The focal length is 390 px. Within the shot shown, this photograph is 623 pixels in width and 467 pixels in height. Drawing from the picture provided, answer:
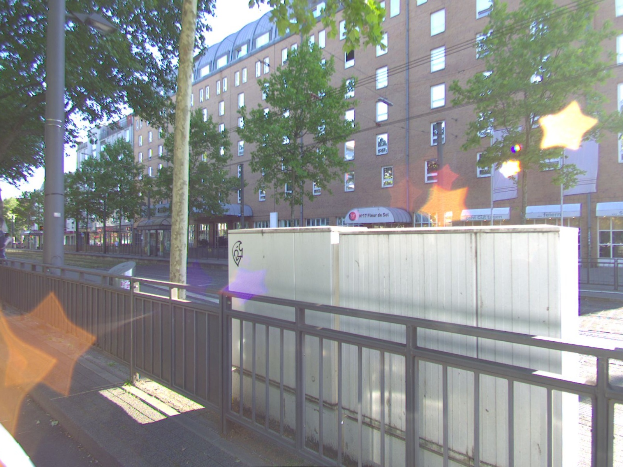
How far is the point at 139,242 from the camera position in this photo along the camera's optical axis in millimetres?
63499

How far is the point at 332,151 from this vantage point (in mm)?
19262

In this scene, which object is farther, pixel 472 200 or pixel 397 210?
pixel 397 210

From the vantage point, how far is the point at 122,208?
3859 cm

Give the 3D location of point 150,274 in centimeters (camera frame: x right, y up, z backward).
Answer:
(-817, -202, -1934)

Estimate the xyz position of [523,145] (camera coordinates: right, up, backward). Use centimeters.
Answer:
(795, 321, -1492)

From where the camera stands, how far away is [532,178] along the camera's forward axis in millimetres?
25579

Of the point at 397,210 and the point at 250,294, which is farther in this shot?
the point at 397,210

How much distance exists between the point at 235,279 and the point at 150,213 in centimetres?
2743

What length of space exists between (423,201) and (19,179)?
132 ft

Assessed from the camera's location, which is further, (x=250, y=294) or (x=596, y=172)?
(x=596, y=172)

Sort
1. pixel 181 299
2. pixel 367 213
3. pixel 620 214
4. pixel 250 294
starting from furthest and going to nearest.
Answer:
pixel 367 213 > pixel 620 214 > pixel 250 294 > pixel 181 299

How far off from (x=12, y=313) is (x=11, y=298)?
2.36 ft

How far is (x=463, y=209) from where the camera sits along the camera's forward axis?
1116 inches

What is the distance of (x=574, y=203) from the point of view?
2408cm

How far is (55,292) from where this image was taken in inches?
201

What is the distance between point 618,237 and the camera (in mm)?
26056

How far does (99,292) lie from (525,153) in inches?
578

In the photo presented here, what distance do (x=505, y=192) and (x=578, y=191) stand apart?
3.28 metres

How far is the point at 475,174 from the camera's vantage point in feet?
91.6

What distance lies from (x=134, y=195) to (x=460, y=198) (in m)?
30.2

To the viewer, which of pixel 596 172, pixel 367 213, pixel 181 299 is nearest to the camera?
pixel 181 299

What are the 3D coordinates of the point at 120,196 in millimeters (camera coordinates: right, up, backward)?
(-19420, 3654, -38618)
